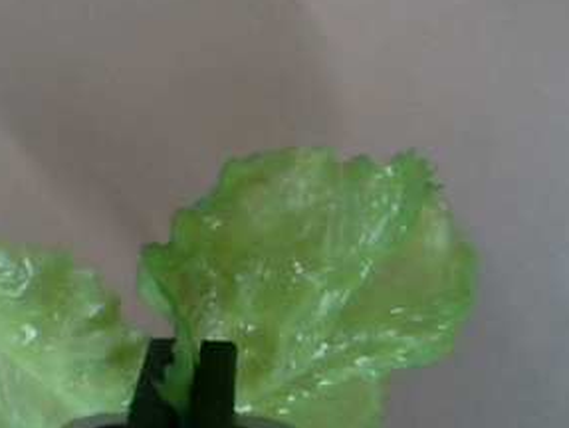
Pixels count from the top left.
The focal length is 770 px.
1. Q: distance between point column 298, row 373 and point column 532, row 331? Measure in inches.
about 7 inches
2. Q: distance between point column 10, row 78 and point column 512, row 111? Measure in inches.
about 8 inches
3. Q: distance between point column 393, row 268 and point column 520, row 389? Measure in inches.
about 7 inches
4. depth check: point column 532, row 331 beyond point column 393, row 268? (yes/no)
yes
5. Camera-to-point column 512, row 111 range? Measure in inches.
about 11 inches
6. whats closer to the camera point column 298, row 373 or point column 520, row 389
point column 298, row 373
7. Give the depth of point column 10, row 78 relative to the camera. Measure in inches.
about 11 inches
